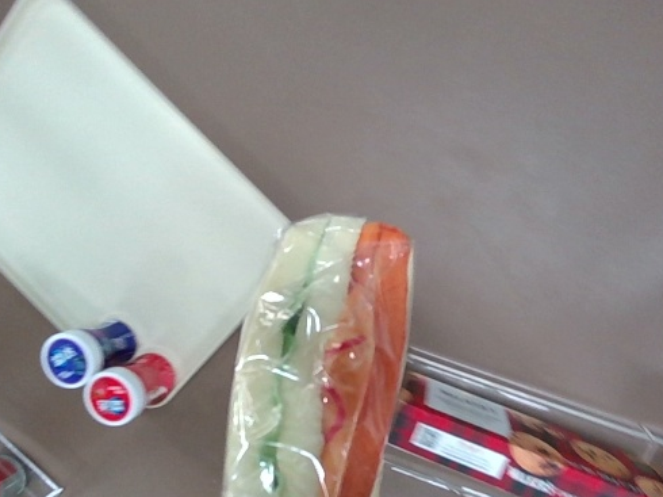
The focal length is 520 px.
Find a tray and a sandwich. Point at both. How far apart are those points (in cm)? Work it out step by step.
Tray: pixel (88, 188), depth ≈ 54.8 cm
Sandwich: pixel (311, 417), depth ≈ 13.9 cm
Difference in the image plane ≈ 30.6 cm
Depth difference = 54.8 - 13.9 = 40.9 cm
Total distance = √(difference in the image plane² + depth difference²) = √(30.6² + 40.9²) = 51.1 cm
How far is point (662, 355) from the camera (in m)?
0.478
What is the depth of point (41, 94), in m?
0.538
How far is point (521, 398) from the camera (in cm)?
50.6
